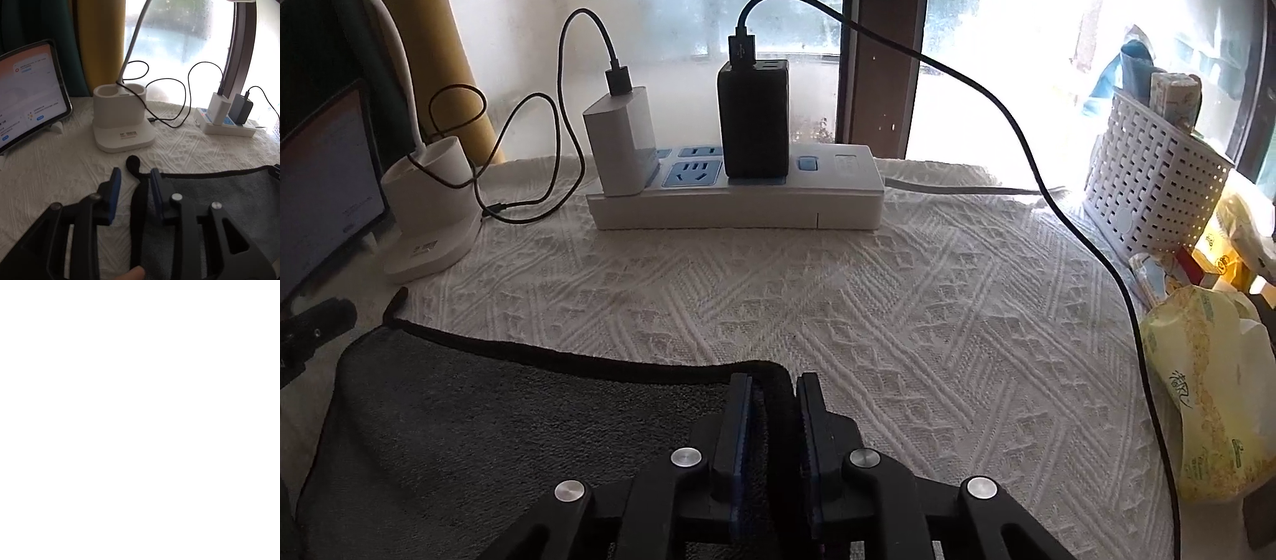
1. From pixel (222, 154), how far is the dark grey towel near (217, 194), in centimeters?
10
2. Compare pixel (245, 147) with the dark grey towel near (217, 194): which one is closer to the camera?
dark grey towel near (217, 194)
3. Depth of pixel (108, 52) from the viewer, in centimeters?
22
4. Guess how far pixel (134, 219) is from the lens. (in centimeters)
12
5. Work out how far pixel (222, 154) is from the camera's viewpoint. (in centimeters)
22
